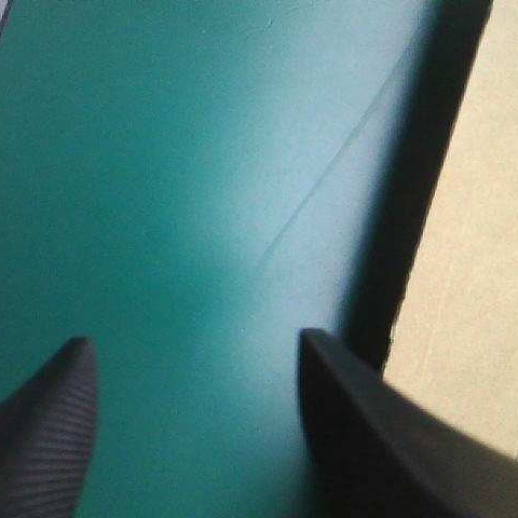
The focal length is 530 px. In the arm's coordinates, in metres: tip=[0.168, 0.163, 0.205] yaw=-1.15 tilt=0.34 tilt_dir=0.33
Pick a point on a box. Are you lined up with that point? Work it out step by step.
Box: at (488, 249)
Spot straight below the gripper: (185, 287)
Error right in the image: about 0.140 m
Error up in the image: about 0.015 m
Image right, in the arm's axes = (cos(yaw), sin(yaw)) = (cos(-1.15), sin(-1.15)) = (0.408, -0.913)
Image up, in the arm's axes = (-sin(yaw), cos(yaw)) = (0.913, 0.408)
Move = error right * image right + error up * image up = 0.140 * (0.408, -0.913) + 0.015 * (0.913, 0.408) = (0.071, -0.122) m
New position = tip + move = (0.168, 0.163) + (0.071, -0.122) = (0.239, 0.041) m
Length of the move = sqrt(0.071^2 + (-0.122)^2) = 0.141 m
Lined up (within 0.02 m)? 0.141 >= 0.02, so no
